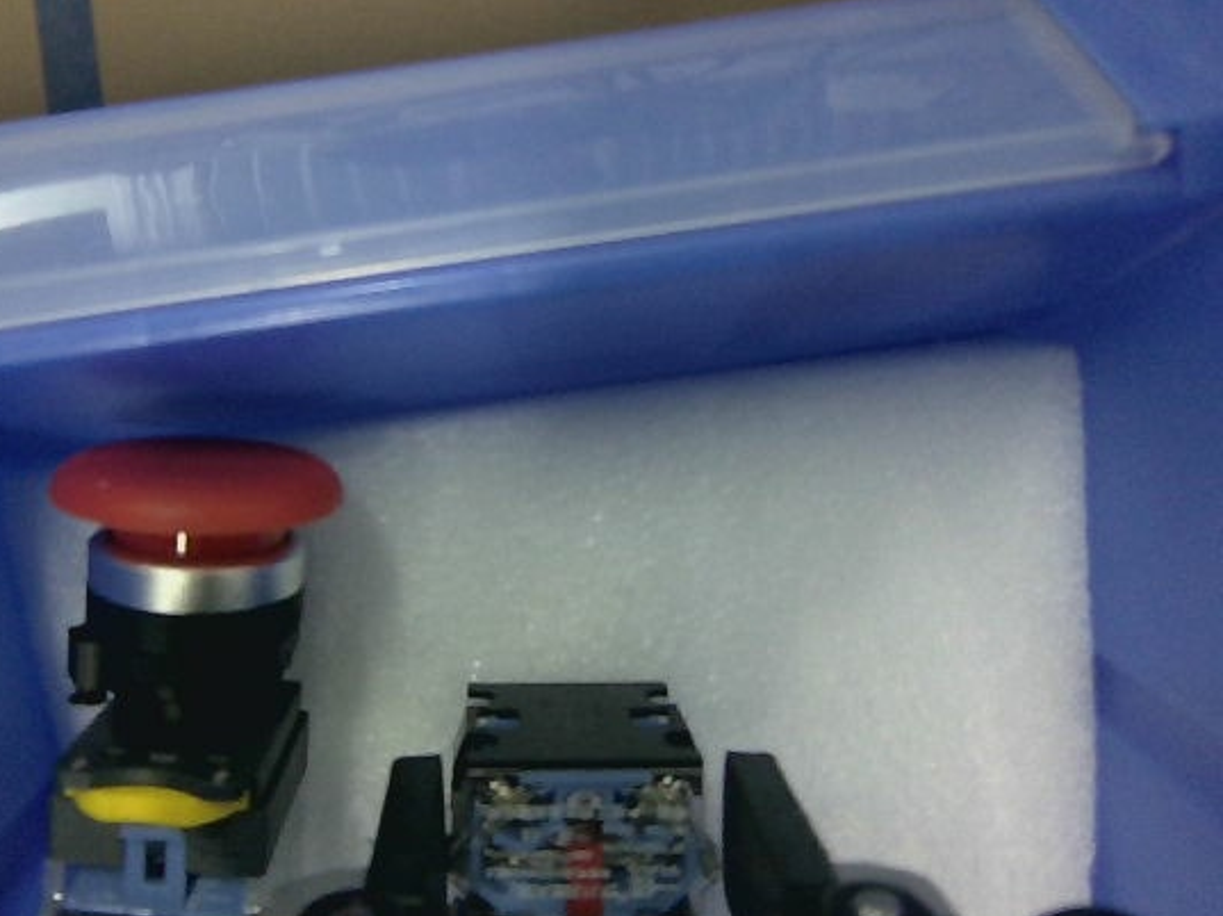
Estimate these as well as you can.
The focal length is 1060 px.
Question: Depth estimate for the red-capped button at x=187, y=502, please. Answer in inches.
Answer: 5 in

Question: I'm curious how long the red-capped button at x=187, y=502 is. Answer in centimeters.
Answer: 4 cm

